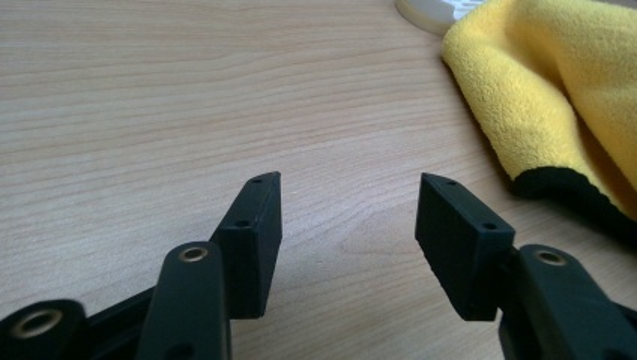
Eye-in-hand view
[INFO] the spot at pixel <131, 15> z distance from camera: 18.9cm.
[INFO] the spot at pixel <199, 183> distance from viewpoint: 13.4cm.
[INFO] z offset the spot at pixel <226, 53> from the spot at pixel <99, 287>: 8.4cm.
[INFO] the spot at pixel <591, 134> distance from the spot at pixel <486, 195>: 7.8cm.
[INFO] the spot at pixel <591, 134> camera range: 18.4cm.
[INFO] line length the spot at pixel <226, 53> to the spot at pixel <105, 225>: 11.7cm.
[INFO] lens-to-spot at pixel <105, 225> distance: 11.6cm.
[INFO] depth to the spot at pixel <486, 195>: 16.8cm.
